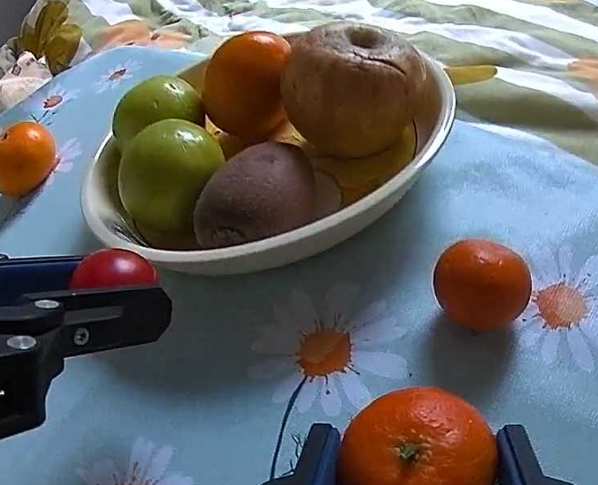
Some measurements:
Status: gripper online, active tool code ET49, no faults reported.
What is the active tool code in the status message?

The active tool code is ET49.

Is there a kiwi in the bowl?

Yes, there is.

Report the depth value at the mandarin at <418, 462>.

Approx. 93 mm

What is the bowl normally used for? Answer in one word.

Holding

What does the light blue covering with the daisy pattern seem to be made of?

Fabric

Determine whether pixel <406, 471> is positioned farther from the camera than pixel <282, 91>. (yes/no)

No

